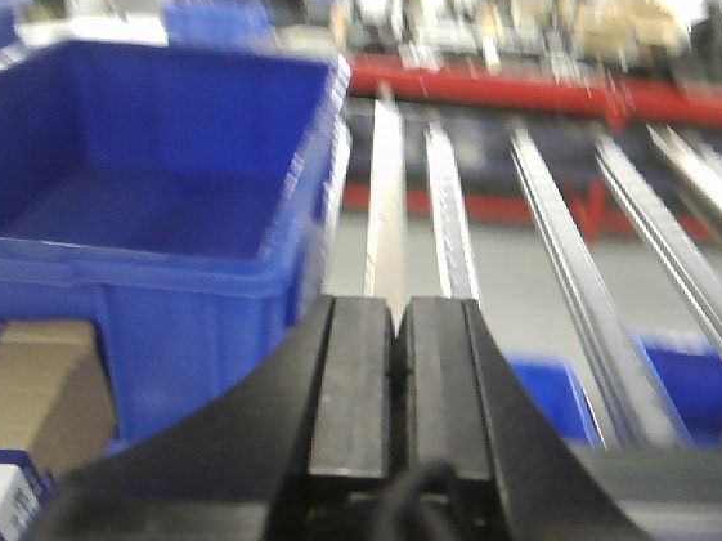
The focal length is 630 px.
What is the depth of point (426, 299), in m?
0.117
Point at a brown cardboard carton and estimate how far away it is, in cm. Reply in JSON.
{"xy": [39, 401], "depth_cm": 36.2}
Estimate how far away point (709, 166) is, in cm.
97.7
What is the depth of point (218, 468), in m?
0.068
